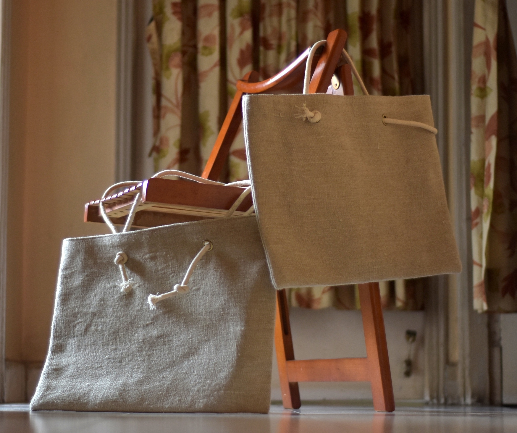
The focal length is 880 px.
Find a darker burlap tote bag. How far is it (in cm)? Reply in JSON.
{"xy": [348, 188], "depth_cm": 163.3}
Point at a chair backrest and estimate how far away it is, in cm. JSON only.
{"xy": [280, 86], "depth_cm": 200.9}
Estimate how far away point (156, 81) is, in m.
2.817
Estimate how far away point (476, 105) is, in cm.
253.4
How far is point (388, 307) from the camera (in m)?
2.775
